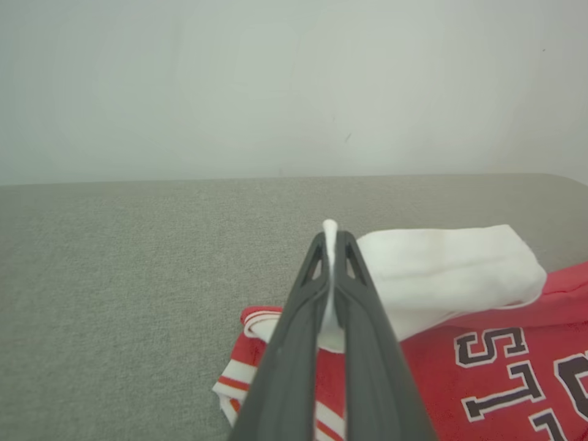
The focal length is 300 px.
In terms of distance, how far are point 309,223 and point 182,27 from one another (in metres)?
0.317

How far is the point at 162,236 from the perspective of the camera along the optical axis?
266 mm

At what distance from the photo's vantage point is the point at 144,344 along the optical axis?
18.4 cm

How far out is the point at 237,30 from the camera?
0.419m

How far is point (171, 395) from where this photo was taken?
0.532ft

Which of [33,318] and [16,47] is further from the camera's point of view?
[16,47]

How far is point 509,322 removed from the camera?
0.681 ft

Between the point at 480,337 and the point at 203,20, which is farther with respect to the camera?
the point at 203,20

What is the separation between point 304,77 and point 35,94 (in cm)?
36.1

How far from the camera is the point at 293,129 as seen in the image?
1.680 feet

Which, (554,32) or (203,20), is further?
(554,32)

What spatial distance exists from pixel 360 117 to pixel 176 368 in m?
0.480

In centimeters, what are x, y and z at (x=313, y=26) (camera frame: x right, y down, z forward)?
(2.9, -28.0, 43.3)

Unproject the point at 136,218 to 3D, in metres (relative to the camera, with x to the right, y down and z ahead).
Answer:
(-0.143, -0.001, 0.286)

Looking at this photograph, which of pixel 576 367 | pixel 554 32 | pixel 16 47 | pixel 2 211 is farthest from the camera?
pixel 554 32

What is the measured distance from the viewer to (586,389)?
0.174 meters

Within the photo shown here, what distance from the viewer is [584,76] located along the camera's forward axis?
22.76 inches

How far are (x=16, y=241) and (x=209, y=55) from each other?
12.57 inches

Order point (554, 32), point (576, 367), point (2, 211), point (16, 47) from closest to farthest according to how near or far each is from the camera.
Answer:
point (576, 367) < point (2, 211) < point (16, 47) < point (554, 32)

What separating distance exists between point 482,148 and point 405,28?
1.080ft

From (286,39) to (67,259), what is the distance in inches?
15.26

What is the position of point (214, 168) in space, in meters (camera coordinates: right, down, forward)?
(-0.133, -0.087, 0.518)

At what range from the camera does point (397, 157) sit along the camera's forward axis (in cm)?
58.8
